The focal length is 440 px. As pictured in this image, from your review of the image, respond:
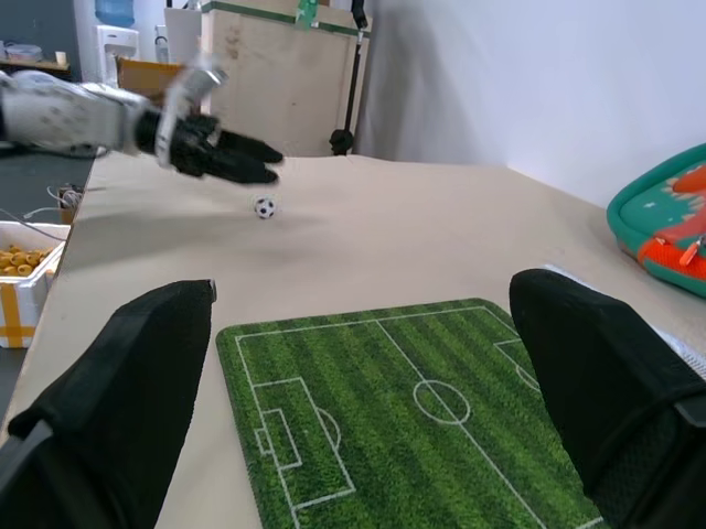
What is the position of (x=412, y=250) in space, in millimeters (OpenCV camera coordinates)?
(70, -14, 476)

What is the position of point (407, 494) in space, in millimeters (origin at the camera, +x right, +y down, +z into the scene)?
(28, 108, 203)

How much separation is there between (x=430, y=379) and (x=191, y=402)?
0.217m

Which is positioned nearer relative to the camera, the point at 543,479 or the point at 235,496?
the point at 235,496

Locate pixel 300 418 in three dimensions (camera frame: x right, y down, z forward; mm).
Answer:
(-26, 84, 236)

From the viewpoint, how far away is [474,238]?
54.3cm

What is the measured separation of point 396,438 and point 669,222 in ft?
1.581

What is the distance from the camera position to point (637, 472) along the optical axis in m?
0.063

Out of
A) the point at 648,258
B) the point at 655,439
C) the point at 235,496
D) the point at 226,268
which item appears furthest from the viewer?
the point at 648,258

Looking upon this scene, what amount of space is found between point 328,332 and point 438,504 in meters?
0.141

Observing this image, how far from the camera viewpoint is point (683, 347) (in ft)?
1.209

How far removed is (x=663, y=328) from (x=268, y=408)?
0.368m

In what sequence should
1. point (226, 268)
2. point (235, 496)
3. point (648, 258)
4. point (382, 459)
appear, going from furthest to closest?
1. point (648, 258)
2. point (226, 268)
3. point (382, 459)
4. point (235, 496)

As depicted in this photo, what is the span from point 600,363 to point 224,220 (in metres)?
0.438

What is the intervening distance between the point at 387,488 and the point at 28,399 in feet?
0.616

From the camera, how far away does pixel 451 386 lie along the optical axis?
0.912ft

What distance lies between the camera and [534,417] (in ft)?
0.863

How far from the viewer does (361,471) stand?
0.211 m

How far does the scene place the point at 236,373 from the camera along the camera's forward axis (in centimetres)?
26.1

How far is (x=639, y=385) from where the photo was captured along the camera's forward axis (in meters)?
0.062

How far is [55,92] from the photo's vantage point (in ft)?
1.307

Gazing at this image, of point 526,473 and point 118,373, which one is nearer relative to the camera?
point 118,373

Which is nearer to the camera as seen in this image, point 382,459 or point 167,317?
point 167,317
